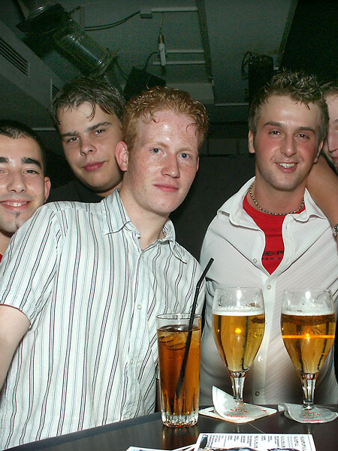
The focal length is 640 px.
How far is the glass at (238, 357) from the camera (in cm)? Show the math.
Edges: (238, 287), (238, 417)
Actual span ≈ 20.2 cm
Apparent span = 417 − 287 = 130 px
Distance from the camera = focal length × actual span ÷ apparent span = 640 × 20.2 ÷ 130 = 99.4 cm
